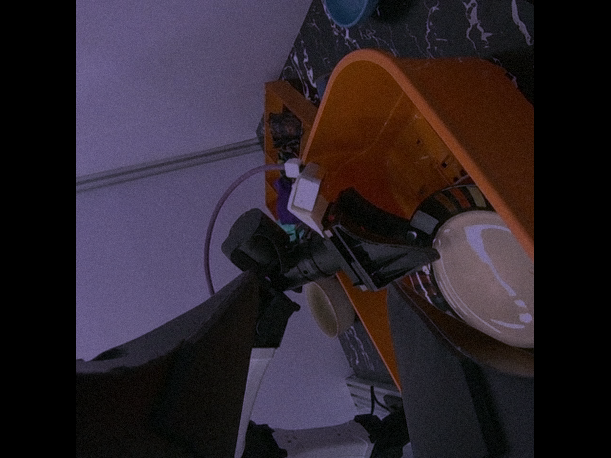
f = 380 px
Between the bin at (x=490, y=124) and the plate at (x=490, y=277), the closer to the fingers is the bin.
